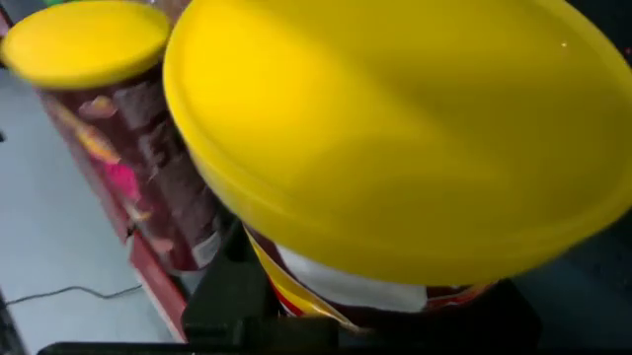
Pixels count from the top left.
Operator: Find the distance between point (21, 38) and the camera. I need it in cm.
Robot: 13 cm or so.
Operator: Find the distance between point (619, 238) and the camera. I need it in cm.
Robot: 28 cm or so.
Operator: Find the distance between point (615, 319) and the camera. I need it in cm.
Robot: 29 cm or so.
Operator: Find the distance between point (599, 244) and the camera. I need it in cm.
Robot: 29 cm or so.
Operator: Find the distance between point (38, 24) and the camera. I need it in cm.
Robot: 14 cm or so.
